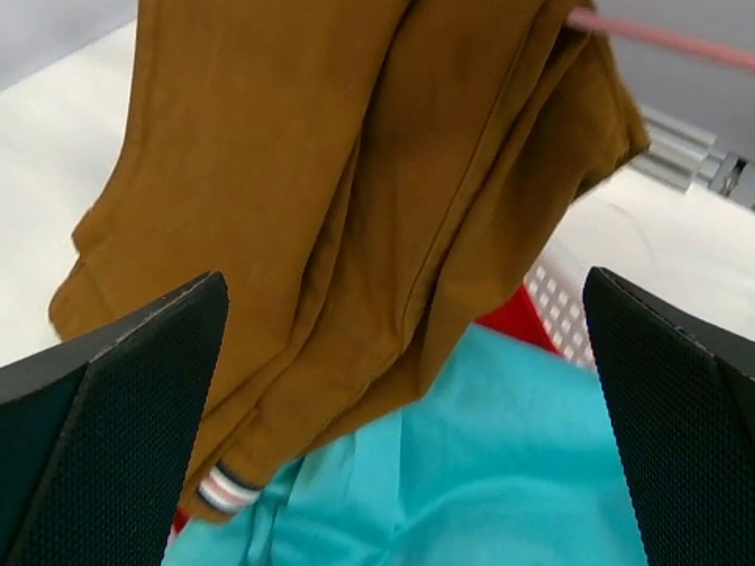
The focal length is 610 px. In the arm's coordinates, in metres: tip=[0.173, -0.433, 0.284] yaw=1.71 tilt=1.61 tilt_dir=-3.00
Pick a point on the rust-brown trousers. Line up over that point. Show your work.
Rust-brown trousers: at (358, 147)
Spot straight below the gripper: (406, 507)
Error right in the image: about -0.017 m
Error up in the image: about 0.085 m
Image right, in the arm's axes = (cos(yaw), sin(yaw)) = (cos(1.71), sin(1.71)) = (-0.139, 0.990)
Image up, in the arm's axes = (-sin(yaw), cos(yaw)) = (-0.990, -0.139)
Move = error right * image right + error up * image up = -0.017 * (-0.139, 0.990) + 0.085 * (-0.990, -0.139) = (-0.082, -0.029) m
Goal = tip + move = (0.173, -0.433) + (-0.082, -0.029) = (0.091, -0.462) m
Length of the move = sqrt((-0.082)^2 + (-0.029)^2) = 0.087 m
Lined up before moving (within 0.02 m)? 0.087 >= 0.02, so no
